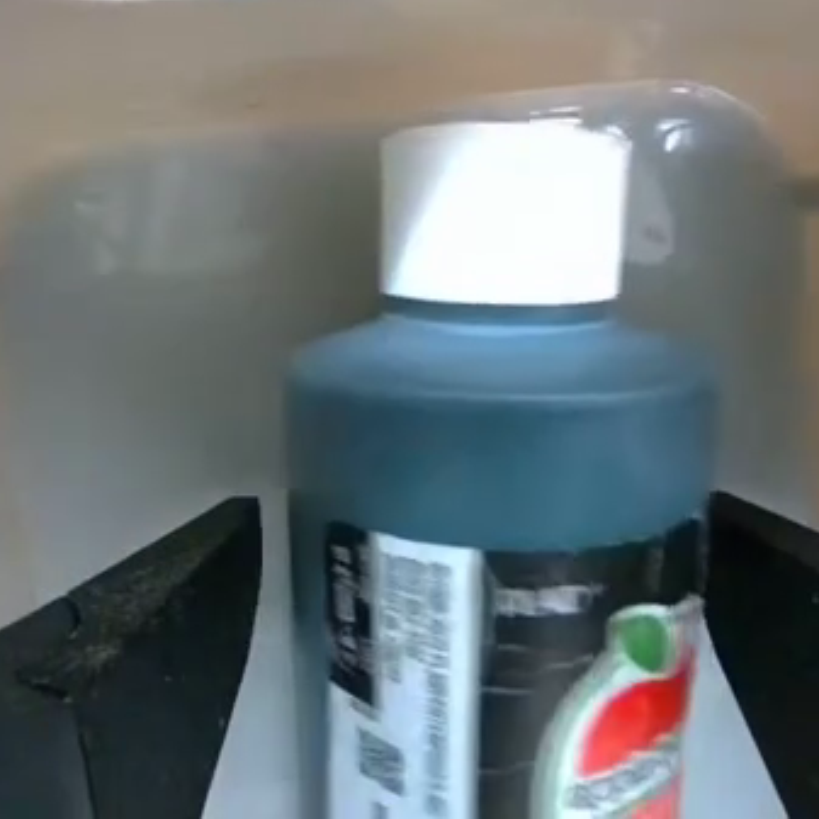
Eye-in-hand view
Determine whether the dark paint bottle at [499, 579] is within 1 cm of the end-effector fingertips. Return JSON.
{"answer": false}

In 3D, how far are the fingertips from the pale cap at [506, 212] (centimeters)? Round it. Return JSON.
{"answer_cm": 5}

